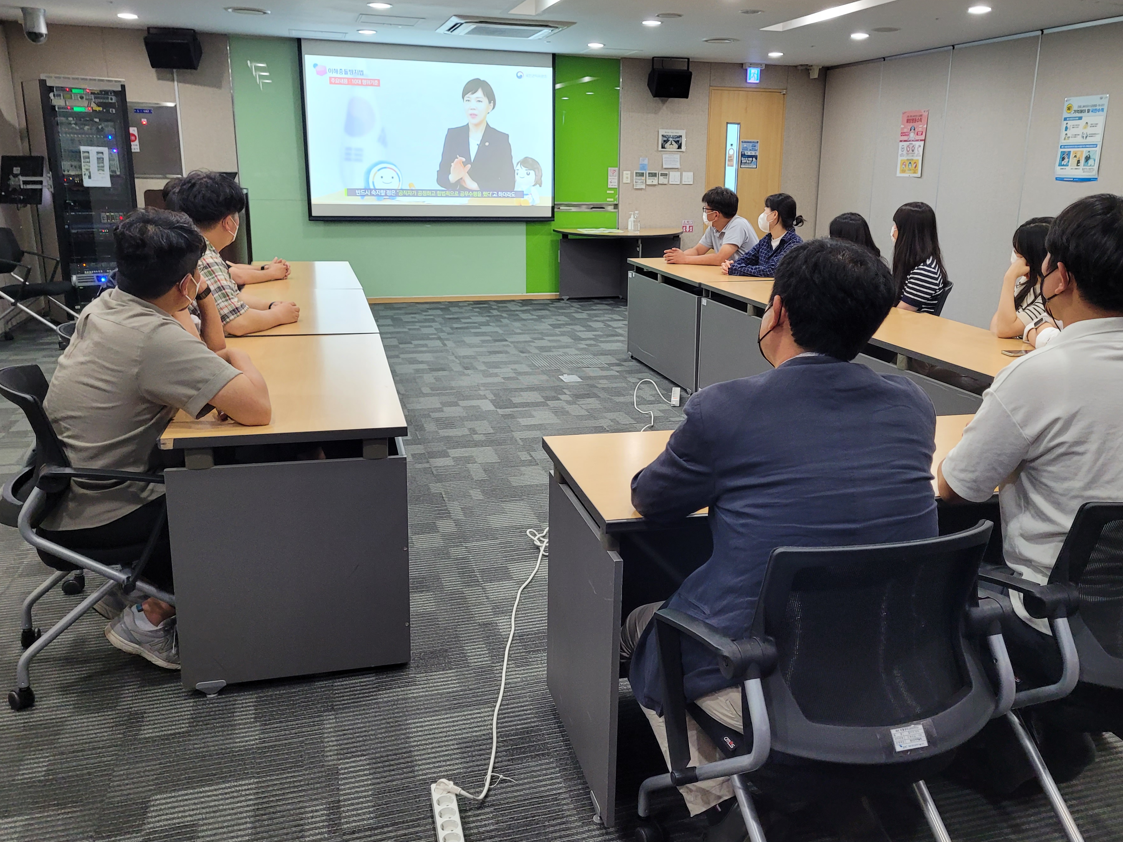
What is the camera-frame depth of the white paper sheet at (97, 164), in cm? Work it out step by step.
Opposite edges: (95, 146), (95, 187)
Actual size across the line of sight ≈ 33.6 cm
Size in the image = 187 − 146 = 41 px
Focal length ≈ 960 px
Distance from the camera = focal length × actual size / size in the image = 960 × 33.6 / 41 = 786.7 cm
